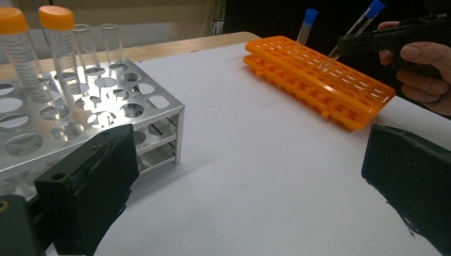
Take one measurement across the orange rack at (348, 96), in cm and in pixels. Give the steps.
Actual size ≈ 23.3 cm
Edges: (246, 48), (377, 112)
Size in pixels = √((377 - 246)² + (112 - 48)²) = 146 px
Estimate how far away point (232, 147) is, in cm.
27.7
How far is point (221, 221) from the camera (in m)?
0.204
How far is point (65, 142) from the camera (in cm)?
14.8
